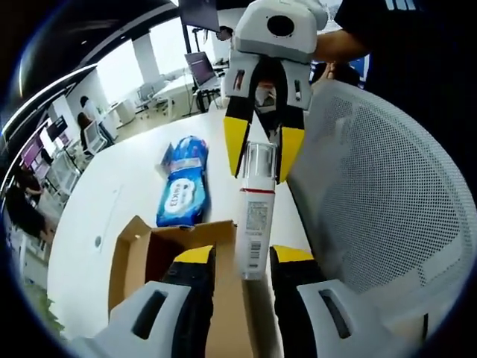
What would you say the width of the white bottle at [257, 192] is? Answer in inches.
about 1.0 in
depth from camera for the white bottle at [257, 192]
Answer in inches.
about 4.8 in
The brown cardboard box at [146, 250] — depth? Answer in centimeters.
about 20.8 cm
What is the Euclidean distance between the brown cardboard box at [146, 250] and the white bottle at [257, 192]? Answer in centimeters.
about 22.5 cm
